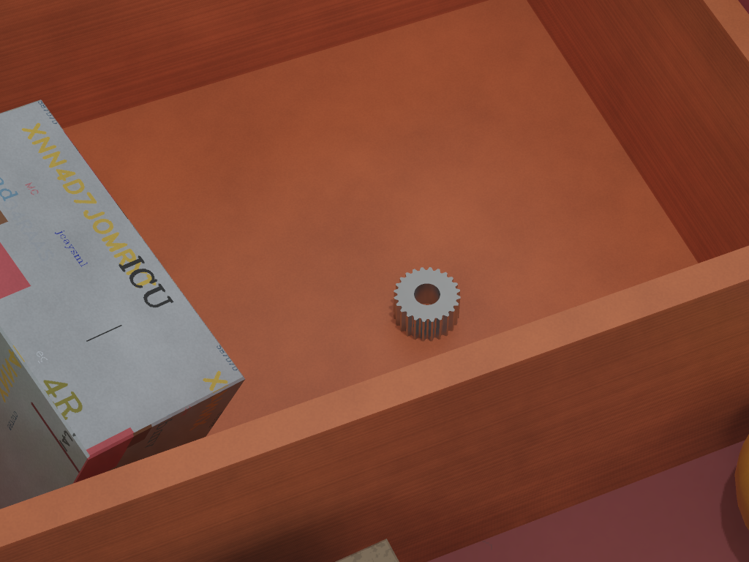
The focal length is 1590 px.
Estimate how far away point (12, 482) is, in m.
0.522
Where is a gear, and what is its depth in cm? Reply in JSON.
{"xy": [423, 315], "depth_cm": 62.0}
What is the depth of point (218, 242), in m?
0.658
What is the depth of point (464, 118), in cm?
69.7
